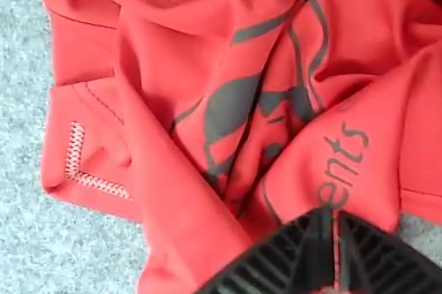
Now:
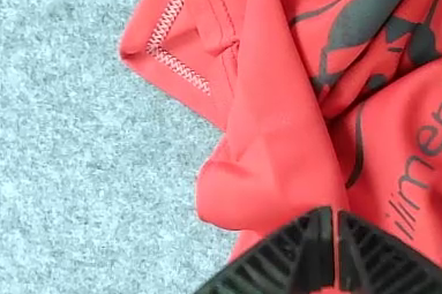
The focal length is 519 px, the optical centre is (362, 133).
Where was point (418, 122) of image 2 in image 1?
[314, 183]
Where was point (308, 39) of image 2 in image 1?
[189, 139]
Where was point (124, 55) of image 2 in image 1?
[49, 190]
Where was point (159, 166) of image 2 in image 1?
[117, 277]
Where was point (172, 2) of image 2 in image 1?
[74, 130]
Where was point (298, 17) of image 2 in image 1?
[176, 120]
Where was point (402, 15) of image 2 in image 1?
[269, 88]
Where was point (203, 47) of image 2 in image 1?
[114, 163]
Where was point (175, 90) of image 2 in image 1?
[106, 206]
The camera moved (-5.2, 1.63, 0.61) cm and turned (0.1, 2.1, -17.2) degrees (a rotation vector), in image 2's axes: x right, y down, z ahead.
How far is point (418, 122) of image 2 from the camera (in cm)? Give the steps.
In image 1: (314, 183)
Lens distortion: small
Without the rotation = (314, 183) rotated by (-0.1, -2.1, 17.2) degrees = (282, 165)
Disparity in x = 282 - 418 = -136 px
Pixels from centre = 282 - 362 = -80 px
Depth = (focal length × move right - pixels from centre × move ahead) / disparity = (519 × (-5.2) - (-80) × 0.61) / (-136) = (-2698.8 - (-48.8)) / (-136) = -2650 / (-136) = 19.5 cm
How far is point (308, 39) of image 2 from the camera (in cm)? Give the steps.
In image 1: (189, 139)
Lens distortion: small
Without the rotation = (189, 139) rotated by (-0.1, -2.1, 17.2) degrees = (174, 85)
Disparity in x = 174 - 308 = -134 px
Pixels from centre = 174 - 362 = -188 px
Depth = (focal length × move right - pixels from centre × move ahead) / disparity = (519 × (-5.2) - (-188) × 0.61) / (-134) = (-2698.8 - (-114.68)) / (-134) = -2584.12 / (-134) = 19.3 cm
